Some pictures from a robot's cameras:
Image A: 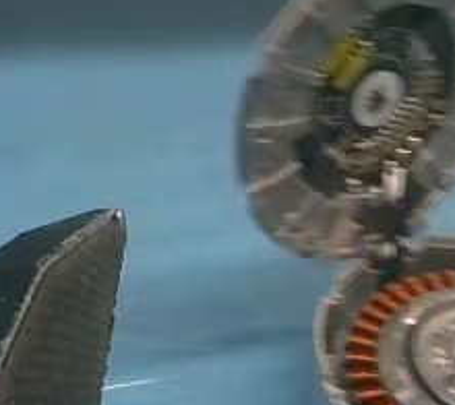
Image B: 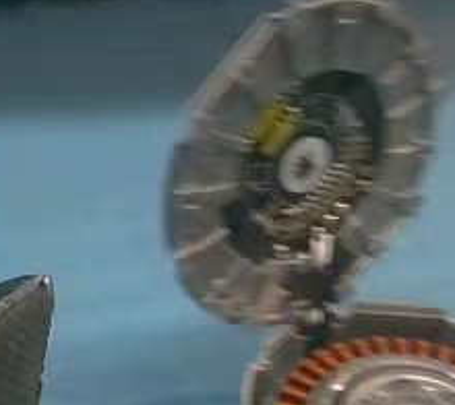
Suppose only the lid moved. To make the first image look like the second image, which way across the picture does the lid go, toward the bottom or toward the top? Toward the bottom.
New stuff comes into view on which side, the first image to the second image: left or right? Right.
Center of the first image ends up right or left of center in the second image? Left.
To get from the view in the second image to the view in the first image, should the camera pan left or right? Left.
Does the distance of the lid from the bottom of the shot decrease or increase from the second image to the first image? Increase.
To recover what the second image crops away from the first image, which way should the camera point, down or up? Down.
